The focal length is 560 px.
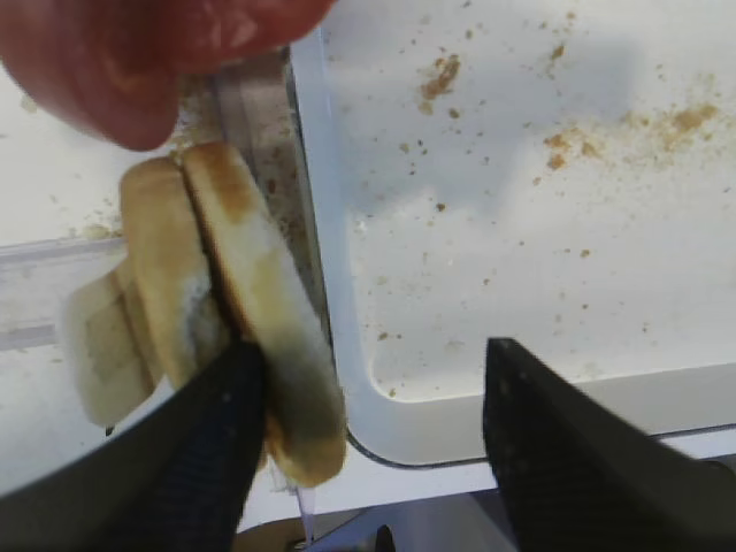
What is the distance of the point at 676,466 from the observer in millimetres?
70

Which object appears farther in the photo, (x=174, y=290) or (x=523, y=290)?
(x=523, y=290)

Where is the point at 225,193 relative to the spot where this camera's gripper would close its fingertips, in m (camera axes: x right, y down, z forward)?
(-0.032, -0.040, 0.002)

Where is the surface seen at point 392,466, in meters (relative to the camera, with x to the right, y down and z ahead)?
(0.008, 0.077, 0.201)

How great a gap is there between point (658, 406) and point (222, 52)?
0.195 m

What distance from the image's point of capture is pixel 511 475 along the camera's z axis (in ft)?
0.332

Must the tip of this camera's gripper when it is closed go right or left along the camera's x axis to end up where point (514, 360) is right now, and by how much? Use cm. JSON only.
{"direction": "right", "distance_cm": 2.6}

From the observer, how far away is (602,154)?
0.190m

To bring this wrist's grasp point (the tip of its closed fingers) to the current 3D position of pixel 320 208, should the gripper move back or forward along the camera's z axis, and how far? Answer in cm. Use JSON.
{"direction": "forward", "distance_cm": 6.6}

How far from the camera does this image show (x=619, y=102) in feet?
0.604

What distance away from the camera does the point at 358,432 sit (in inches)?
7.81

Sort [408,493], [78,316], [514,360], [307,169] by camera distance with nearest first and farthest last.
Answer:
[514,360] → [78,316] → [307,169] → [408,493]

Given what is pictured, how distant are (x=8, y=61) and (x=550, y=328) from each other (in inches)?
7.26

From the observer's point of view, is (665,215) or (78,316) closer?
(78,316)

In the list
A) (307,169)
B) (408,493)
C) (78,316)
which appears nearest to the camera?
(78,316)

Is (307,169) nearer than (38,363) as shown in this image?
Yes

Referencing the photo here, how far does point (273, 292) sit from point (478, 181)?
9.8cm

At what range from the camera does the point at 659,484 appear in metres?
0.065

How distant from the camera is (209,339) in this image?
0.117 meters

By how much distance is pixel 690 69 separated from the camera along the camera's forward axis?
0.182m

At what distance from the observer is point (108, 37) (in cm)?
11.9

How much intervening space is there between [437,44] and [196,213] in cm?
9.5

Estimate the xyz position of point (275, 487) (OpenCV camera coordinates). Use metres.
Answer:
(-0.039, 0.098, 0.235)

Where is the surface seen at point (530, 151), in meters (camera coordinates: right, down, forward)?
(0.054, -0.033, 0.188)

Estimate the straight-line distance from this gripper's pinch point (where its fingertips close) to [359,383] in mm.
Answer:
93

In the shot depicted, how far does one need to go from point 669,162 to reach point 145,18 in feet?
0.548

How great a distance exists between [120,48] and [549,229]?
0.472 feet
